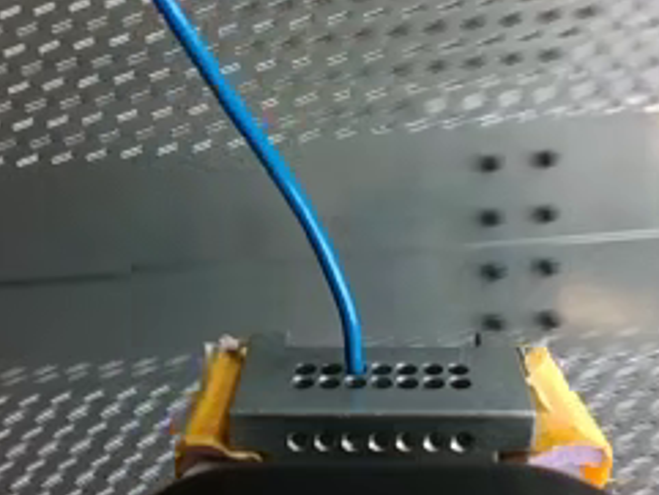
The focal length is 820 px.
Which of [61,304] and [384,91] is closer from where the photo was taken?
[384,91]

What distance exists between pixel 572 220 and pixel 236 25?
0.213m

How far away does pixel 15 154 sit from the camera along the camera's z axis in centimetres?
47.8

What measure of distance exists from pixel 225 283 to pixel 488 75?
0.617 feet

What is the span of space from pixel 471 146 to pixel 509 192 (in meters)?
0.034

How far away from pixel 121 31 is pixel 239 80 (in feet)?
0.228

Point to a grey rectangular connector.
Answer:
(384, 411)

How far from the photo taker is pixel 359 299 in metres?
0.472

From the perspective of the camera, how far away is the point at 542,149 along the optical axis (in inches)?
17.61

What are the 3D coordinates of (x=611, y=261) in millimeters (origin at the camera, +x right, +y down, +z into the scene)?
(157, 8, 454)

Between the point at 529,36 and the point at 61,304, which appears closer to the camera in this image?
the point at 529,36

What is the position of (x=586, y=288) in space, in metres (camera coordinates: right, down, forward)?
(0.145, 0.023, 0.458)

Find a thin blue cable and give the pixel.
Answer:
[233, 102]

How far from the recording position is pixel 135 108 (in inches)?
18.37

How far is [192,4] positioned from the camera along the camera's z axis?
1.487 feet

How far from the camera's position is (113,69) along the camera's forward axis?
46.4 cm

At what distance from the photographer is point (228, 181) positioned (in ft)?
1.535

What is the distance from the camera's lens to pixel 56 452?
504 mm
